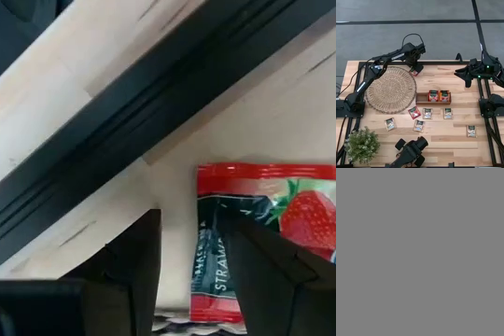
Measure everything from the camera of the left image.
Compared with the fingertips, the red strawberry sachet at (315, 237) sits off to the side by 3.6 cm right.
